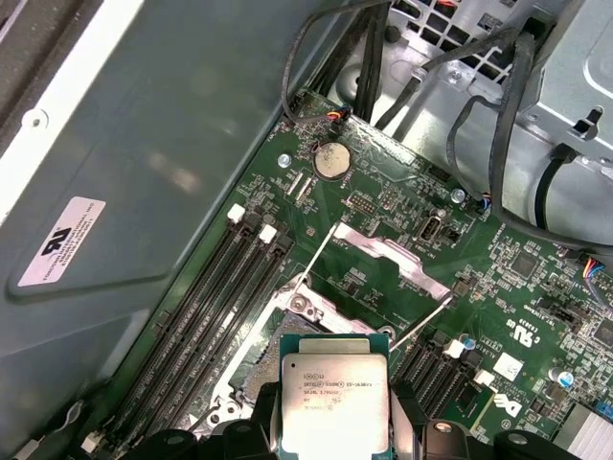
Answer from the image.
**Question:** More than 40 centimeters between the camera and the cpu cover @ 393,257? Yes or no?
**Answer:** no

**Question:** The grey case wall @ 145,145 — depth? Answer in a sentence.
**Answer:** The range from the camera to the grey case wall @ 145,145 is 12.0 centimeters.

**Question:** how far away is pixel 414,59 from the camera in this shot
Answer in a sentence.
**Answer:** The distance from the camera to pixel 414,59 comes out to 23.6 centimeters.

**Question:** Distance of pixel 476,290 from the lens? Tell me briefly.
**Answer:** The photo places pixel 476,290 at a depth of 21.1 centimeters.

